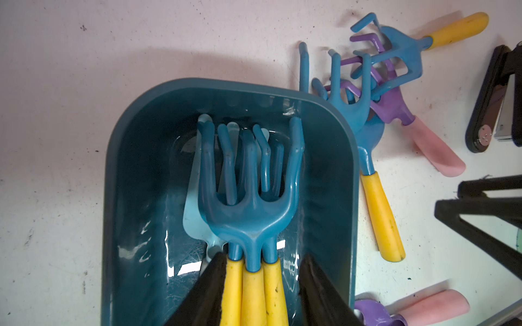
If a printed copy of the photo were rotated by 180 degrees once, where would the storage box @ [132, 197] be, left or right? -> Right.
Turning the camera which way, right or left, would fail to move the storage box @ [132, 197] toward the centre of the frame? -> Right.
